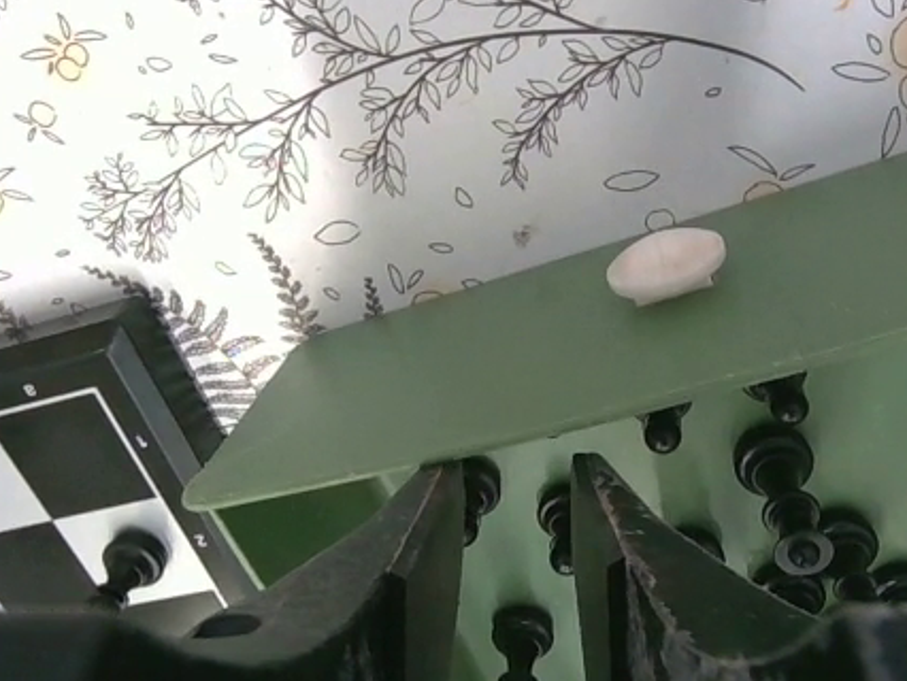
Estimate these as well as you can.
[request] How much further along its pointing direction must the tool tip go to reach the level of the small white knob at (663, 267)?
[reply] 2.6cm
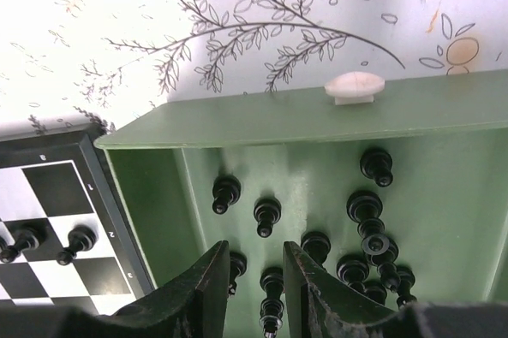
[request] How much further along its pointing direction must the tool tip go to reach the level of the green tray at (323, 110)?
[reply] 2.5cm
